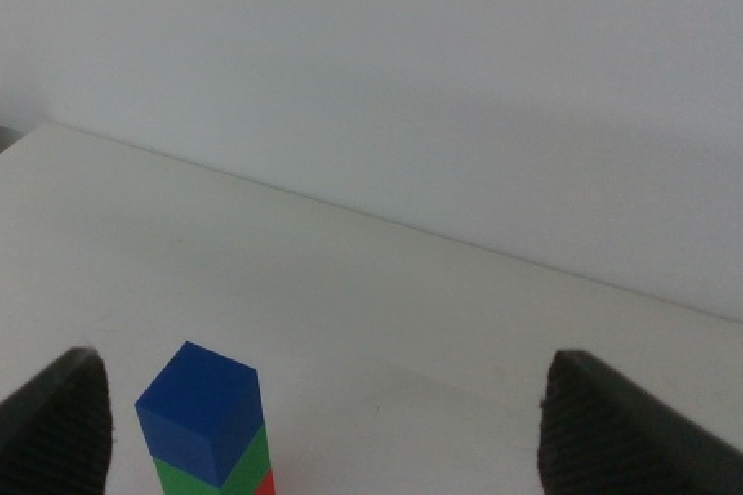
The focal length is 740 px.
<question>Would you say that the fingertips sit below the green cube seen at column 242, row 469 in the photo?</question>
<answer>No.</answer>
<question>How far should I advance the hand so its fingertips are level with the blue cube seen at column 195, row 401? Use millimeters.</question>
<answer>228 mm more.</answer>
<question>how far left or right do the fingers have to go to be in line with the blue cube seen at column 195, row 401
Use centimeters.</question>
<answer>5.7 cm left or so.</answer>
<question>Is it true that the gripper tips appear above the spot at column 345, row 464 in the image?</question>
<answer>Yes.</answer>
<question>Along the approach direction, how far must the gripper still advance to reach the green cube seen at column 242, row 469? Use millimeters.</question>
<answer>238 mm in the pointing direction.</answer>
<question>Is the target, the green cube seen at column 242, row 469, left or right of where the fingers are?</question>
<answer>That's left.</answer>
